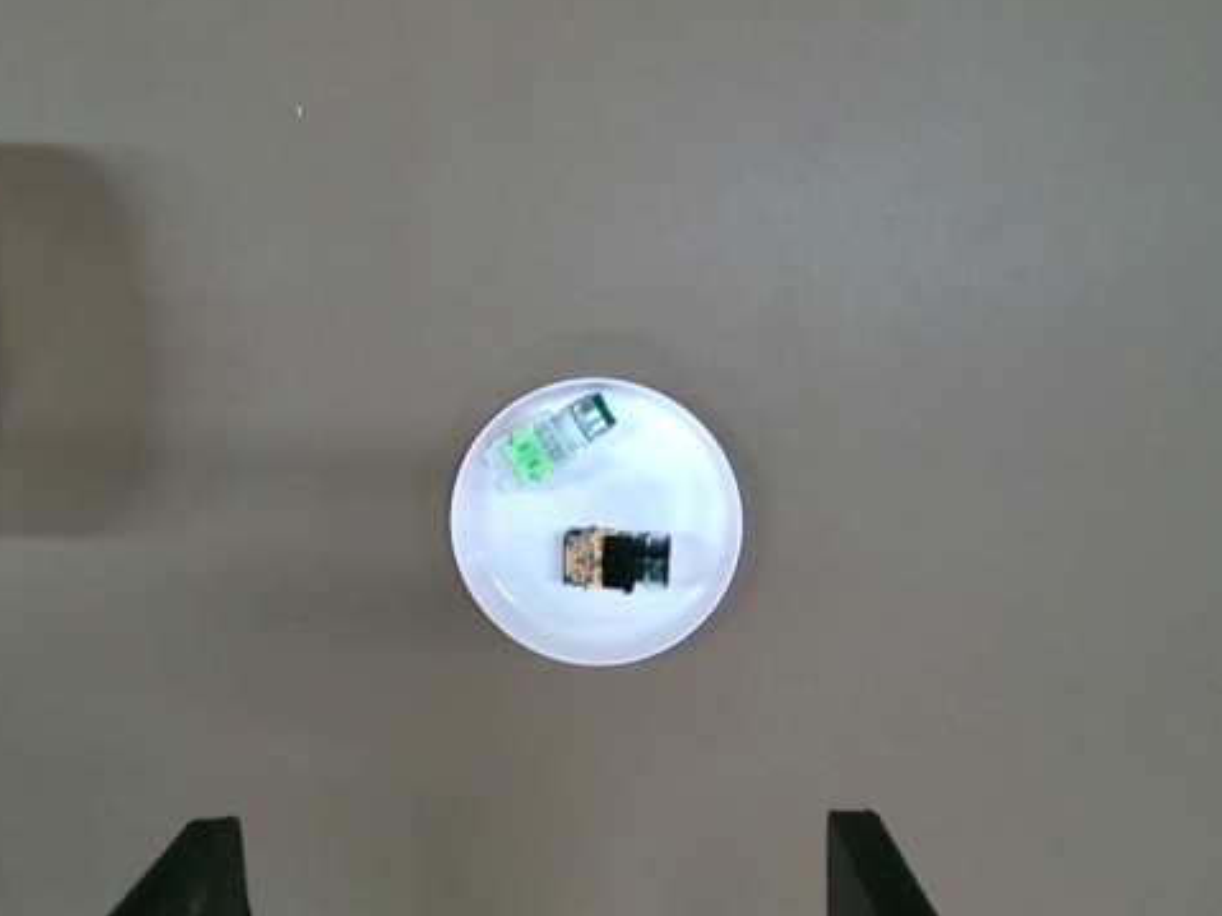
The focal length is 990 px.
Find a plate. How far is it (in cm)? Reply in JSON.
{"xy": [654, 475], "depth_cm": 63.1}
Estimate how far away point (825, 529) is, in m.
0.63
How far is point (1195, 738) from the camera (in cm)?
63.1
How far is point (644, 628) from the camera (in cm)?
64.2
